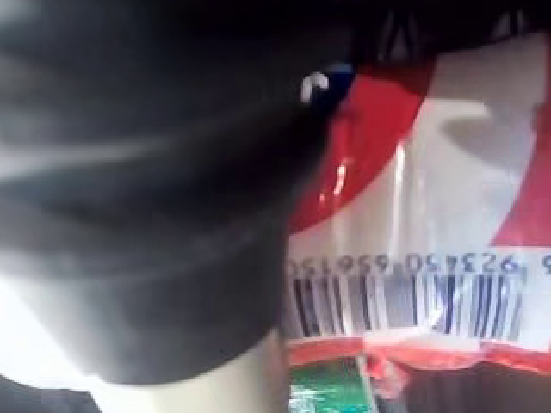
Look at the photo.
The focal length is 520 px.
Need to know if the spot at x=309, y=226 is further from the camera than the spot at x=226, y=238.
Yes
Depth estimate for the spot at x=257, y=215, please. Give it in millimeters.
68 mm
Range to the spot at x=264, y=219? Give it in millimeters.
69 mm
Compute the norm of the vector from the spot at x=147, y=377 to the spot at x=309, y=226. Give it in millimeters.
36 mm
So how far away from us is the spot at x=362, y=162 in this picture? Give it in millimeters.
96 mm
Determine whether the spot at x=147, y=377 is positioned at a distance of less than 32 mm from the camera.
No
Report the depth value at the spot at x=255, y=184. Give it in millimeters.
67 mm
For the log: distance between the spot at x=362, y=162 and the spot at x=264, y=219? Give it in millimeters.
33 mm
